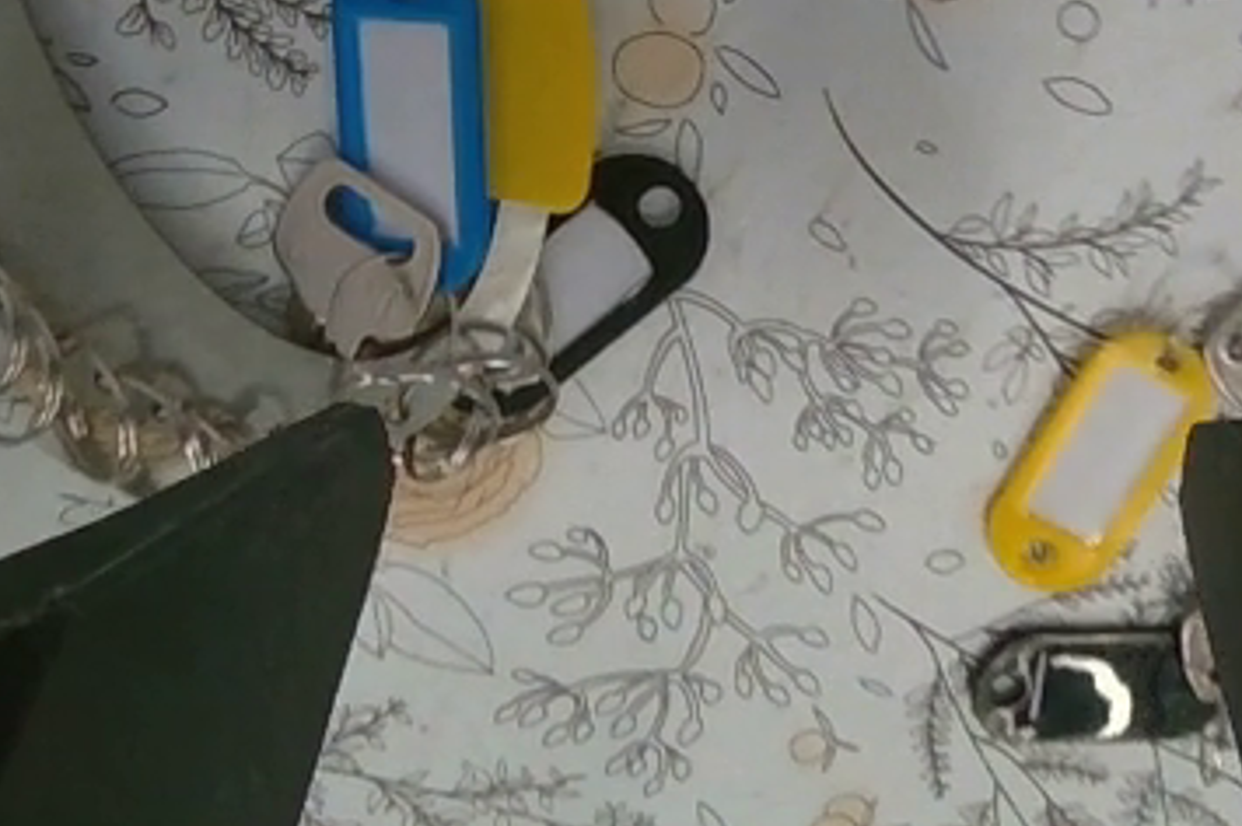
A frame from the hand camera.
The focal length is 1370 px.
Question: Which side of the blue-tagged key at (x=404, y=1) would I tap, left or right as seen in the image, to move it farther from the yellow-tagged key at (x=1072, y=502)?
A. left
B. right
Answer: B

Question: Would pushing the blue-tagged key at (x=404, y=1) to the left, as seen from the camera, move it toward the yellow-tagged key at (x=1072, y=502)?
A. no
B. yes
Answer: A

